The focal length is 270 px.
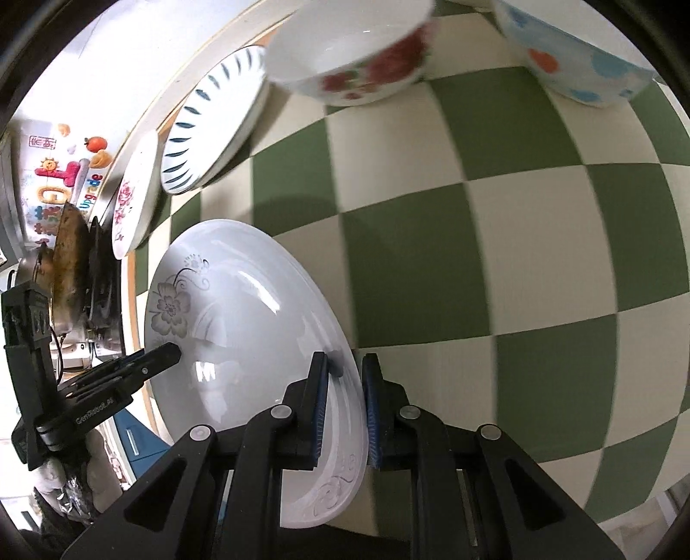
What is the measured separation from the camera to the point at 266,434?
0.064 meters

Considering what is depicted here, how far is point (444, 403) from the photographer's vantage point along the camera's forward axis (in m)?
0.116

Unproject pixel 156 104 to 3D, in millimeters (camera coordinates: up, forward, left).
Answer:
(316, 277, 318)

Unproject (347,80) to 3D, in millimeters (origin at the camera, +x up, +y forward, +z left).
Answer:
(100, 97, -1)

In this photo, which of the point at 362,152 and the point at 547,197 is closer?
the point at 547,197

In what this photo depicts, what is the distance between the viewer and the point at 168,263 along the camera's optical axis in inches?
6.11

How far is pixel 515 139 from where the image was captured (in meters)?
0.098

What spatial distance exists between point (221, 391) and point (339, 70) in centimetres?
20.5

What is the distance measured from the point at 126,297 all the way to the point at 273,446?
0.446m

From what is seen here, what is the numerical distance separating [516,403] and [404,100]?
0.175 m

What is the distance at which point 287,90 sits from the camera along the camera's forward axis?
0.170 m

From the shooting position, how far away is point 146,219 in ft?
0.858

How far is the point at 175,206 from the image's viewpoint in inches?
9.68

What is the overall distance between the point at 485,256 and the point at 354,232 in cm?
6.9

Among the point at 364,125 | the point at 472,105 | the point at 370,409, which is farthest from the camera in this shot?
the point at 364,125

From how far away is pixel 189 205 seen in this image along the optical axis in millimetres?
229

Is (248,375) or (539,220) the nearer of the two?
(539,220)
